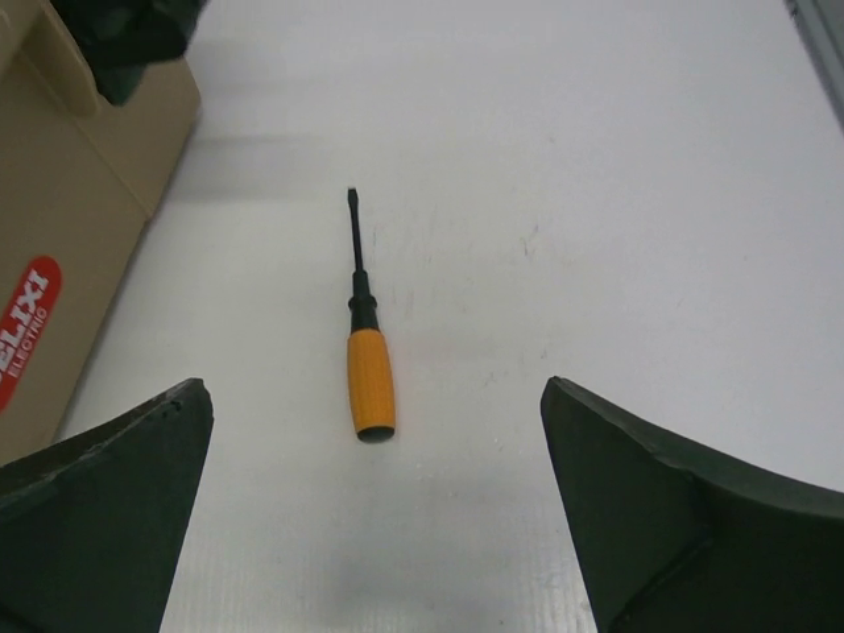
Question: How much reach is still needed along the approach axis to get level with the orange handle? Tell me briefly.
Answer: Approximately 3.3 inches.

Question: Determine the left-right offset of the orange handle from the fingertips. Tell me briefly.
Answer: Just about 0.4 inches to the left.

